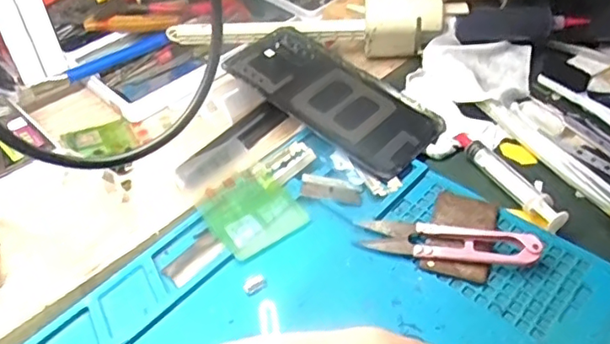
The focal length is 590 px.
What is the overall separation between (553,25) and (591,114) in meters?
0.104

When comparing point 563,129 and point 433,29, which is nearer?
point 563,129

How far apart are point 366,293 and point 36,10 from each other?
0.329m

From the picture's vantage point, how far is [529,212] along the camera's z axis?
0.359m

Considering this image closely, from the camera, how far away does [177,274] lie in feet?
1.121

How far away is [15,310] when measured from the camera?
1.097ft

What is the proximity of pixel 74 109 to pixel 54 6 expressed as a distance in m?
0.114

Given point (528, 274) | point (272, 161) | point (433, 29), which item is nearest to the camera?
point (528, 274)

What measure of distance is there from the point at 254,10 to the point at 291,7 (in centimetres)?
4.6

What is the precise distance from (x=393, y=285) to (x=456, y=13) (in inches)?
9.52

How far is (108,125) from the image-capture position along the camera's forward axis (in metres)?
0.447

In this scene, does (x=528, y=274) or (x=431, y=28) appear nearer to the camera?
(x=528, y=274)

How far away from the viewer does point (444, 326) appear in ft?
1.024

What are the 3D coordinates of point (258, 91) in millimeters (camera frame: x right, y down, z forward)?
(-34, -58, 428)

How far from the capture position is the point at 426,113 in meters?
0.424

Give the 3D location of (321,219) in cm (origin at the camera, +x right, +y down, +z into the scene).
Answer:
(1.0, 2.9, 36.3)

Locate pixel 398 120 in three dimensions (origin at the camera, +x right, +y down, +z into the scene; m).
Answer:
(0.066, -0.036, 0.417)

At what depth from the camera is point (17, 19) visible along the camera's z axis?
44.5 centimetres

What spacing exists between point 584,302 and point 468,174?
0.367 feet

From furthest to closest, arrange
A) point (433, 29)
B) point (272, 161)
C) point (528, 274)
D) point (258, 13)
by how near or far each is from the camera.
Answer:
point (258, 13) > point (433, 29) > point (272, 161) > point (528, 274)

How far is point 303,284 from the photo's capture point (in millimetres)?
333

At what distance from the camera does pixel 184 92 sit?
1.500ft

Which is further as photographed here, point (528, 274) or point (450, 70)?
point (450, 70)
